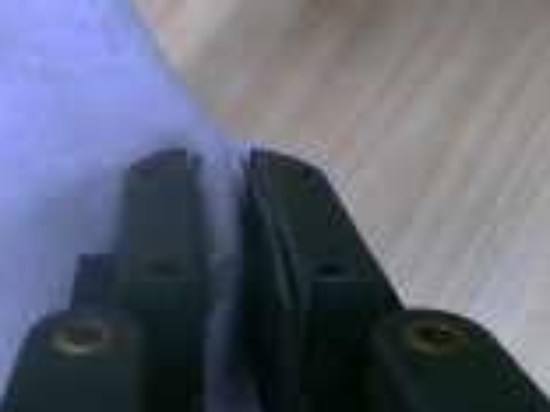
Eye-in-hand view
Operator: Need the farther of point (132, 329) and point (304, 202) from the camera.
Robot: point (304, 202)
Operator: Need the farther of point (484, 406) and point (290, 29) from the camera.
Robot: point (290, 29)
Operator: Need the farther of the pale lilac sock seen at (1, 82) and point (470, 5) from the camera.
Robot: point (470, 5)
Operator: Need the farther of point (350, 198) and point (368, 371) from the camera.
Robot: point (350, 198)
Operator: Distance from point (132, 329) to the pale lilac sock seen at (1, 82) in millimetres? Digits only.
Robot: 34
